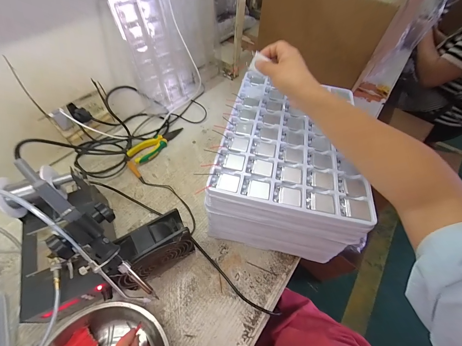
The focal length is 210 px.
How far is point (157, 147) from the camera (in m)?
0.527
